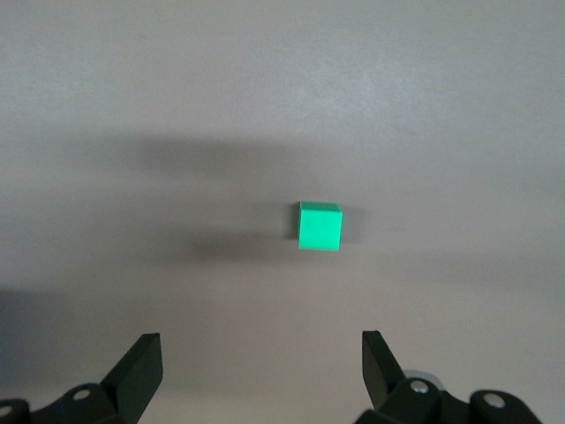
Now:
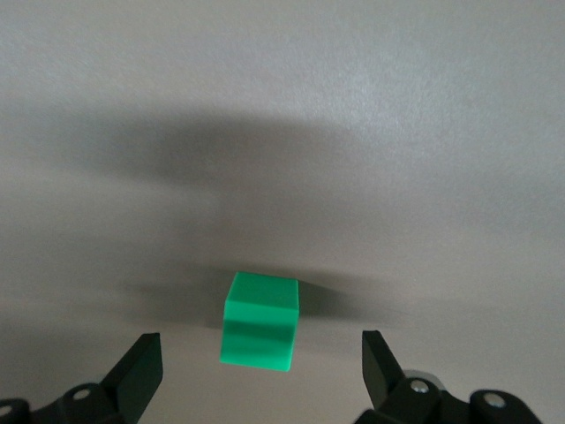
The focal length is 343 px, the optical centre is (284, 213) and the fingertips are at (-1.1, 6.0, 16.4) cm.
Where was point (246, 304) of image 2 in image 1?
[312, 211]
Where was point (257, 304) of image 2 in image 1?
[321, 211]
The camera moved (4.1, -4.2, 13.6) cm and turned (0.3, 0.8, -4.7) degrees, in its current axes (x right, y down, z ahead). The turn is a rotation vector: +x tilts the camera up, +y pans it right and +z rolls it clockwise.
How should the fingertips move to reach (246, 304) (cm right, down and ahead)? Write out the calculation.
In image 1: (312, 211)
Lens distortion: small
With the camera's turn undone = (312, 211) rotated by (-0.3, -0.8, 4.7) degrees = (307, 215)
Shift in y = 215 - 304 = -89 px
Pixels from centre = 215 - 213 = 2 px
Depth = (focal length · move down - pixels from centre · move ahead) / shift = (343 · (-4.2) - 2 · 13.6) / (-89) = (-1440.6 - 27.2) / (-89) = -1467.8 / (-89) = 16.5 cm
Right of the camera = (x - centre x) · depth / focal length = (246 - 284) · 16.5 / 343 = -1.8 cm
Down from the camera = (y - centre y) · depth / focal length = (304 - 213) · 16.5 / 343 = 4.4 cm
Offset = (right, down, depth) - fingertips = (-1.8, 4.4, 16.5) - (-1.1, 6.0, 16.4) = (-0.7, -1.6, 0.1) cm
Between the fingers? maybe
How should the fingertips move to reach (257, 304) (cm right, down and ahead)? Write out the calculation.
In image 1: (321, 211)
Lens distortion: small
With the camera's turn undone = (321, 211) rotated by (-0.3, -0.8, 4.7) degrees = (316, 216)
Shift in y = 216 - 304 = -88 px
Pixels from centre = 216 - 213 = 3 px
Depth = (focal length · move down - pixels from centre · move ahead) / shift = (343 · (-4.2) - 3 · 13.6) / (-88) = (-1440.6 - 40.8) / (-88) = -1481.4 / (-88) = 16.8 cm
Right of the camera = (x - centre x) · depth / focal length = (257 - 284) · 16.8 / 343 = -1.3 cm
Down from the camera = (y - centre y) · depth / focal length = (304 - 213) · 16.8 / 343 = 4.5 cm
Offset = (right, down, depth) - fingertips = (-1.3, 4.5, 16.8) - (-1.1, 6.0, 16.4) = (-0.2, -1.5, 0.4) cm
Between the fingers? maybe
